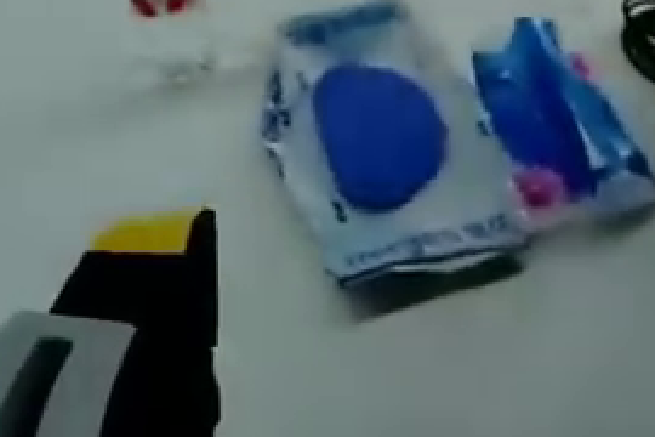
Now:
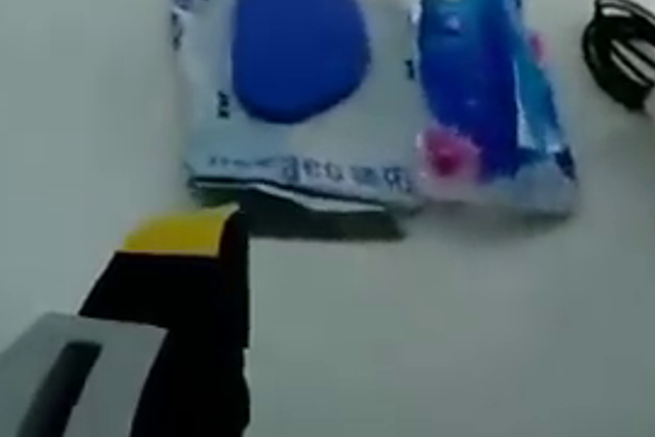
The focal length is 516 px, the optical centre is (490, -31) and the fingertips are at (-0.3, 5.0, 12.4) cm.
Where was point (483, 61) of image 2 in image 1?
[541, 103]
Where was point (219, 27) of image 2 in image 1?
[311, 147]
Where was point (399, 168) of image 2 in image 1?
[501, 215]
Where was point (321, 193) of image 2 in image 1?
[446, 256]
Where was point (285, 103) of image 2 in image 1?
[389, 192]
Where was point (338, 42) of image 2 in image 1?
[414, 124]
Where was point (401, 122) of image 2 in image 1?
[490, 176]
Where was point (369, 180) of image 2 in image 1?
[481, 234]
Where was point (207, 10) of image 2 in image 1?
[294, 136]
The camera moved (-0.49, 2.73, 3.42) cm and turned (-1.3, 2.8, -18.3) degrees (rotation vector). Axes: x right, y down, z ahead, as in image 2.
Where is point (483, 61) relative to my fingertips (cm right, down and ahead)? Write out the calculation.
Match in image 1: (541, 103)
Lens distortion: small
With the camera's turn undone = (541, 103) rotated by (1.3, -2.8, 18.3) degrees = (473, 96)
Shift in y = 96 − 61 = 35 px
Pixels from centre = 96 − (-31) = 127 px
Depth = (focal length × move down − pixels from centre × move ahead) / shift = (516 × 2.73 − 127 × 3.42) / 35 = (1408.68 − 434.34) / 35 = 974.34 / 35 = 27.8 cm
Right of the camera = (x − centre x) × depth / focal length = (483 − 490) × 27.8 / 516 = -0.4 cm
Down from the camera = (y − centre y) × depth / focal length = (61 − (-31)) × 27.8 / 516 = 5.0 cm
Offset = (right, down, depth) − fingertips = (-0.4, 5.0, 27.8) − (-0.3, 5.0, 12.4) = (-0.1, 0.0, 15.4) cm
Between the fingers? no
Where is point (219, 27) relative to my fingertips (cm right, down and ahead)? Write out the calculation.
Match in image 1: (311, 147)
Lens distortion: too large to triangulate
Depth by eye ≈ 24.1 cm
Right of the camera ≈ -14.1 cm
Down from the camera ≈ 3.0 cm
Offset = (right, down, depth) − fingertips = (-14.1, 3.0, 24.1) − (-0.3, 5.0, 12.4) = (-13.8, -2.0, 11.7) cm
Between the fingers? no
